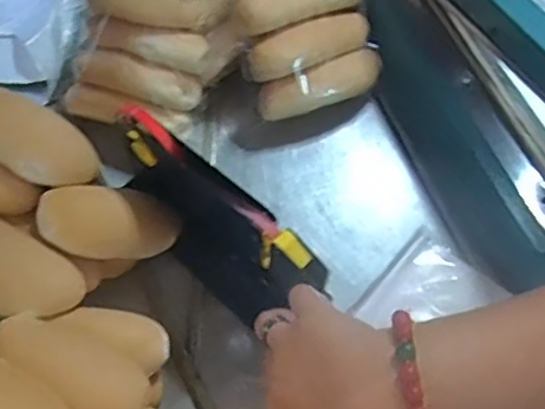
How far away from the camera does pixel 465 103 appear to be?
0.584 metres

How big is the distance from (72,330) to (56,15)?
371 mm

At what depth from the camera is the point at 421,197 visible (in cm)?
63.3

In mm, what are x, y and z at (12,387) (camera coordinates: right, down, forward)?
(-166, 117, 420)

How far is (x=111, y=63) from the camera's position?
599 millimetres

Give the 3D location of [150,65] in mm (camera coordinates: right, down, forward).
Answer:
(-107, -123, 586)

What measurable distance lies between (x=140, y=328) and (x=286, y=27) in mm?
288

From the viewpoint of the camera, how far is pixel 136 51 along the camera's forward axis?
588 millimetres

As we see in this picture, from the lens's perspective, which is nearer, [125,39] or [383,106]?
[125,39]

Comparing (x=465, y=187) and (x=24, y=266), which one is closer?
(x=24, y=266)

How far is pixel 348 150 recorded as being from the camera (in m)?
0.641

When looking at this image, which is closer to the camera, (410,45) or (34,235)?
(34,235)

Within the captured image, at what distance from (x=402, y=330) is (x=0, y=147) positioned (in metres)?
0.342

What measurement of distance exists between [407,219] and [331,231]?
2.75 inches

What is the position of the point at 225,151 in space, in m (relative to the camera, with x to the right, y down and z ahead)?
(-0.045, -0.050, 0.640)

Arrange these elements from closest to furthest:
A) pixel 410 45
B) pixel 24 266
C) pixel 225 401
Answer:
pixel 24 266 → pixel 225 401 → pixel 410 45

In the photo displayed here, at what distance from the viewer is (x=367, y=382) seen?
1.063ft

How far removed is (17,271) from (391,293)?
0.305m

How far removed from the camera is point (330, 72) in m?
0.621

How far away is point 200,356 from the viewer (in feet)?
1.852

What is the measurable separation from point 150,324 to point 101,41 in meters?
0.263

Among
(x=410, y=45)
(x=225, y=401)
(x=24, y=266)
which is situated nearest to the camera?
(x=24, y=266)

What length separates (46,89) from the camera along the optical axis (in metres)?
0.648
